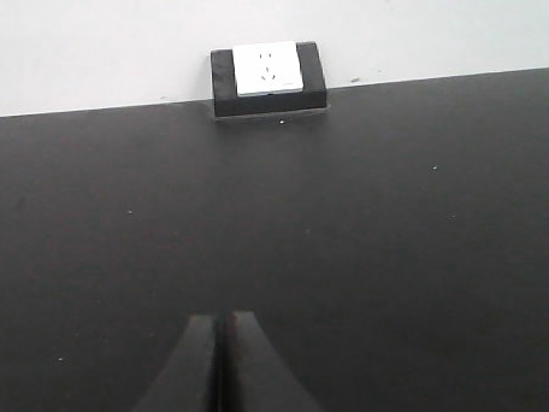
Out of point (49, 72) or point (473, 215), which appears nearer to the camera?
point (473, 215)

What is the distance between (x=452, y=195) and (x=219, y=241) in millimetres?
208

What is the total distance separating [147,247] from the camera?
456mm

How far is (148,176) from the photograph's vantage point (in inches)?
23.03

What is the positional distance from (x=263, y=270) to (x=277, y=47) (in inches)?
18.15

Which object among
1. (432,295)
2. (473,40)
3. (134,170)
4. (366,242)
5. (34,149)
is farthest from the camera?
(473,40)

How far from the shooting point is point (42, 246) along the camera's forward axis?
0.460 metres

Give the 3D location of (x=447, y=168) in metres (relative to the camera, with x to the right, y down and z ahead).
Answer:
(0.162, -0.036, 0.580)

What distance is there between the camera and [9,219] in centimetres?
50.1

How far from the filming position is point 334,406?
306mm

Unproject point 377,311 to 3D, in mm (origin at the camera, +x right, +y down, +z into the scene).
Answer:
(64, 66, 380)

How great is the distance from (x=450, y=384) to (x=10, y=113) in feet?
2.317

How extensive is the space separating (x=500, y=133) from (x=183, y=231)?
0.373 metres

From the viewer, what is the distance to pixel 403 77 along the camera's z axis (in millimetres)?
866

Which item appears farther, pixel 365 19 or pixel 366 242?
pixel 365 19

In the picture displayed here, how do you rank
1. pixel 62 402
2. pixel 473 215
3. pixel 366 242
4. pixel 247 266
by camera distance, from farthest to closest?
pixel 473 215
pixel 366 242
pixel 247 266
pixel 62 402

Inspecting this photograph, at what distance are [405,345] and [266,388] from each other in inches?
10.98

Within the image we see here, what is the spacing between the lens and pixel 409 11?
0.821 meters

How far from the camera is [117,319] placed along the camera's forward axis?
1.221 ft

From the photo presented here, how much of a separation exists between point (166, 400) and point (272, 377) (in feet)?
0.056

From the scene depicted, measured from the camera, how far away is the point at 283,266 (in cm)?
42.8

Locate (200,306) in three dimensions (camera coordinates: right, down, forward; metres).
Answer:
(-0.048, 0.066, 0.385)

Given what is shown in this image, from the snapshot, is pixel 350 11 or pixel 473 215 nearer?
pixel 473 215
